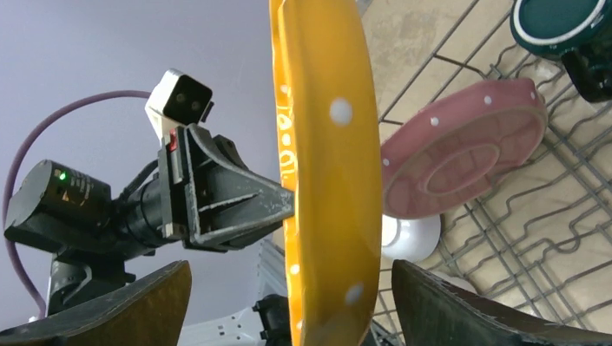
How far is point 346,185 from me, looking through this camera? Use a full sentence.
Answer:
Seen from the camera, point 346,185 lies at a depth of 10.4 centimetres.
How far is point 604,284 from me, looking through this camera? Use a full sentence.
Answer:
Seen from the camera, point 604,284 lies at a depth of 35.7 centimetres.
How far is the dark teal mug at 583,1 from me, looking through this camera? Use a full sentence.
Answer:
Seen from the camera, the dark teal mug at 583,1 lies at a depth of 29.7 centimetres.
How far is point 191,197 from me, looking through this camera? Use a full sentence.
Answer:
Seen from the camera, point 191,197 lies at a depth of 29.0 centimetres.
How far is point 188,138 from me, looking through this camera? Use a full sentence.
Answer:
Seen from the camera, point 188,138 lies at a depth of 30.7 centimetres.
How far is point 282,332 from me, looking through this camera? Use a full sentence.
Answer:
Seen from the camera, point 282,332 lies at a depth of 62.0 centimetres.
